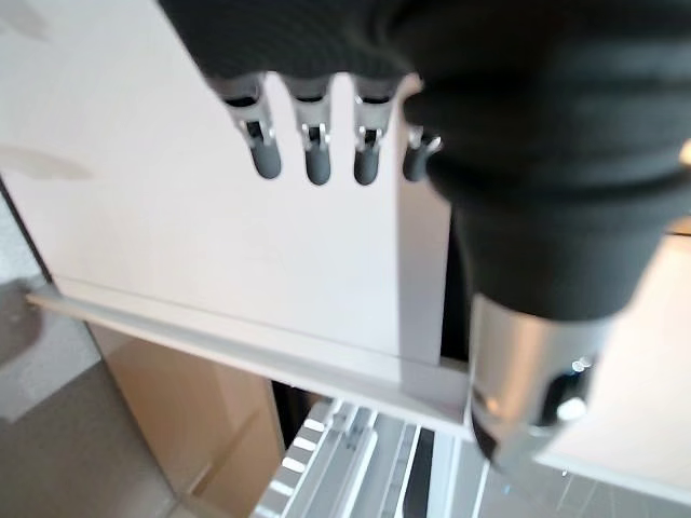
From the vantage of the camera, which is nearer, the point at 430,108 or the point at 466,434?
the point at 430,108

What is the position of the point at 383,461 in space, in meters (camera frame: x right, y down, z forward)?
(0.037, 0.222, 0.410)

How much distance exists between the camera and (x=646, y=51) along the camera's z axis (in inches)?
1.57

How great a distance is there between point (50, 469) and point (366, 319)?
90.0cm

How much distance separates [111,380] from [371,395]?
804 millimetres

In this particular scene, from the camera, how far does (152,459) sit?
100.3 cm

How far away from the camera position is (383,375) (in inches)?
15.04

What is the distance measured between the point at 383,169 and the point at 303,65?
22.9 cm

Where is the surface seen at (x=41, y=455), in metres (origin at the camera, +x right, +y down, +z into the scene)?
(-0.694, 0.396, 0.743)

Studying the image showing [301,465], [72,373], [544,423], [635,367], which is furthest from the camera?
[72,373]

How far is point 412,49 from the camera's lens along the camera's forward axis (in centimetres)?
5.5

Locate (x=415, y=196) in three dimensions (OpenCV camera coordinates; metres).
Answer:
(0.053, -0.070, 0.289)

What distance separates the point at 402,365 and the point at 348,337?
0.068 m

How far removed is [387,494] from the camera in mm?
374

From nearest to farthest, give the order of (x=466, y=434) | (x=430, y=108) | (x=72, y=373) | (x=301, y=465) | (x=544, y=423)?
(x=430, y=108) < (x=544, y=423) < (x=466, y=434) < (x=301, y=465) < (x=72, y=373)

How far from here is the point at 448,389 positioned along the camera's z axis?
354 mm

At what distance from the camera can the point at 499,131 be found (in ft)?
0.164

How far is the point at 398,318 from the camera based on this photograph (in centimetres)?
34.8

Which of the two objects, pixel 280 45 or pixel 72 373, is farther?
pixel 72 373

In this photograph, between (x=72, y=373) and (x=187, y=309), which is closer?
(x=187, y=309)

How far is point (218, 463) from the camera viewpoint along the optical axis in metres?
0.957

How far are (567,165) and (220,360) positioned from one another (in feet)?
1.611

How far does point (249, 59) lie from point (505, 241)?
6.4 centimetres
